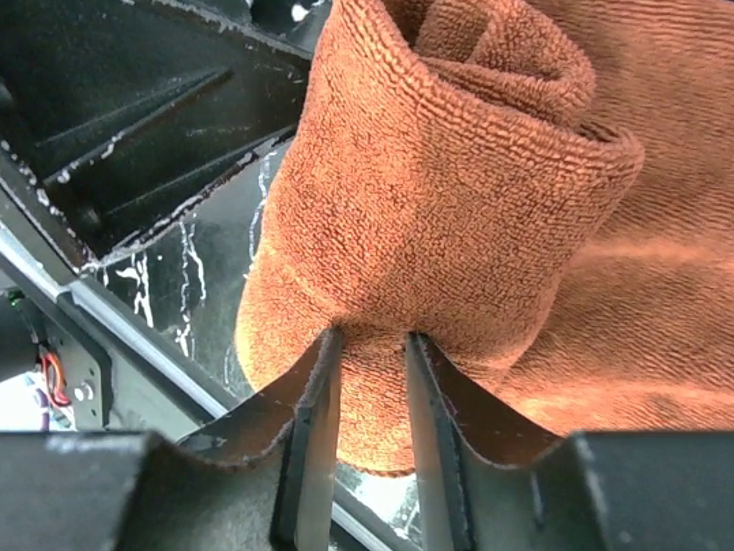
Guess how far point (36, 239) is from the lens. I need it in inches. Somewhere near 4.3 in.
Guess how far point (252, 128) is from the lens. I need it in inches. Somewhere near 5.4 in.
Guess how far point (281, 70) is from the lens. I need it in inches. Somewhere near 5.2 in.
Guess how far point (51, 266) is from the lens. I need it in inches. Somewhere near 4.5 in.
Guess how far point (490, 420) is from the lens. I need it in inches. Somewhere near 3.3 in.
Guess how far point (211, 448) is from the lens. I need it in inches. Somewhere near 2.8 in.
